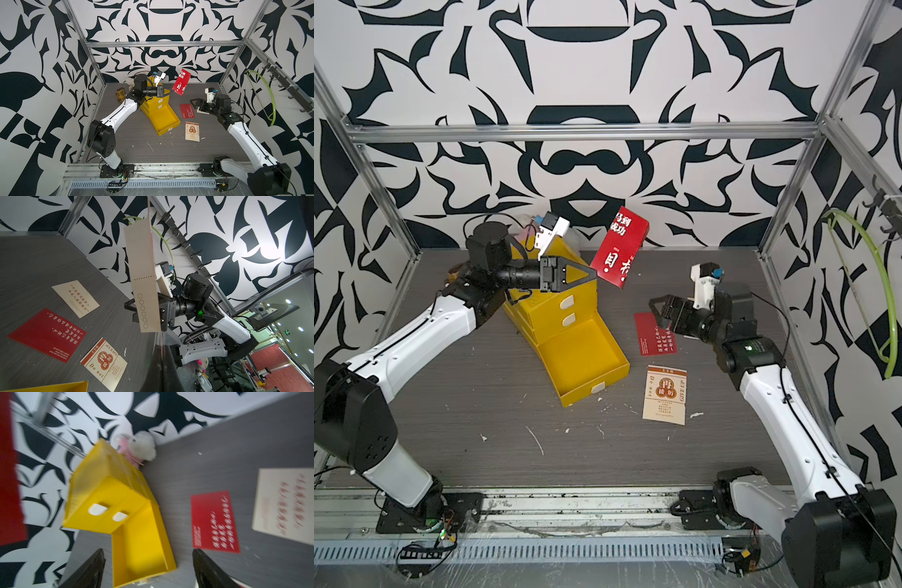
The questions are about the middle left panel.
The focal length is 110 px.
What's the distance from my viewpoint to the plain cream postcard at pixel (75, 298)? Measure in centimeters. The camera is separated from the plain cream postcard at pixel (75, 298) by 43 cm.
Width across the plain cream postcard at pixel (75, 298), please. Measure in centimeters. From the image, the width of the plain cream postcard at pixel (75, 298) is estimated at 10 cm.
